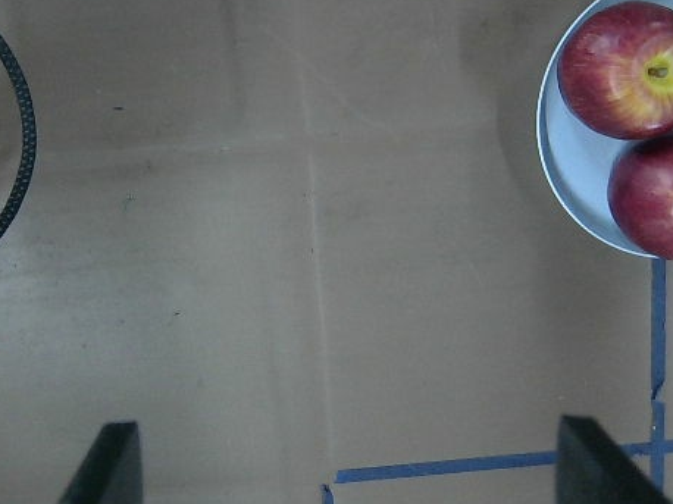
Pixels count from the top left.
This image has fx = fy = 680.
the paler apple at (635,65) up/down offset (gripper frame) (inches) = up by 4.1
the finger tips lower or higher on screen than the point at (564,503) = higher
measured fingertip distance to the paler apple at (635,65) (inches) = 11.8
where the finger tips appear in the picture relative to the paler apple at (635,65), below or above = below
